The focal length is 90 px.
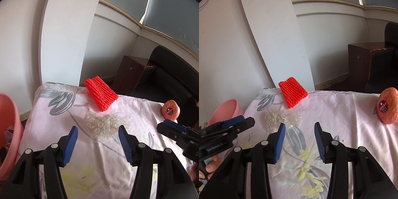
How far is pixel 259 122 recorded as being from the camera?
0.863 ft

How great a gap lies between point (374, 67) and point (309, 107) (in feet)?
1.65

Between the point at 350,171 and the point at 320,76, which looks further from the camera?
the point at 320,76

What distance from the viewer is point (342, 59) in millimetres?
913

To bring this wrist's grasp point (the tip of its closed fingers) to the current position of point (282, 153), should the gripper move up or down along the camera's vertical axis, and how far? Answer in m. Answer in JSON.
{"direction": "down", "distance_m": 0.079}

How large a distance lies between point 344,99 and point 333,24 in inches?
34.09

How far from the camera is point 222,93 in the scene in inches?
24.73

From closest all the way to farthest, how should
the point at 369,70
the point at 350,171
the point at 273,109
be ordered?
the point at 350,171 → the point at 273,109 → the point at 369,70

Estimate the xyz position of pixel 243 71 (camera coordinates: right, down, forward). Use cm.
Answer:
(-41.8, -21.1, 60.2)

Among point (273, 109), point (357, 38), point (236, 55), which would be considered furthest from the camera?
point (357, 38)

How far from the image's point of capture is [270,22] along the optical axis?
15.06 inches

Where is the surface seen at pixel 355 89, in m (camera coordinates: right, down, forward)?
(0.416, -0.078, 0.604)

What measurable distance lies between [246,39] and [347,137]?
73.8cm

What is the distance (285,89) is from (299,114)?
87 mm

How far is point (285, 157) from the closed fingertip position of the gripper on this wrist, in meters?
0.10

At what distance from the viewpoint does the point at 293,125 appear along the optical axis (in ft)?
0.75

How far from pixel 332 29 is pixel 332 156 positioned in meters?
1.00

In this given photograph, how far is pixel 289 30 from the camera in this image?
445 millimetres

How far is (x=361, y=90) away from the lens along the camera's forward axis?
1.775 ft

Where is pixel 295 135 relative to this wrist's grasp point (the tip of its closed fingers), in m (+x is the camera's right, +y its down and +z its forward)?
(-0.009, 0.044, 0.078)

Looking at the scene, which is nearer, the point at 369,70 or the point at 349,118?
the point at 349,118

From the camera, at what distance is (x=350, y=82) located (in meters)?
0.63

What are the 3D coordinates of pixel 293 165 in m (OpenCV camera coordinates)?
(-0.012, 0.131, 0.155)

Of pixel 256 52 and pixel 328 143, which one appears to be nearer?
pixel 328 143

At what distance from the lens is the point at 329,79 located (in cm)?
102.7

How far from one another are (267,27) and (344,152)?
60.3 cm

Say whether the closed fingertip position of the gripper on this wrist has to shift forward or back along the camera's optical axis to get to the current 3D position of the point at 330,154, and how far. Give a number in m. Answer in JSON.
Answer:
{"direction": "back", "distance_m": 0.061}
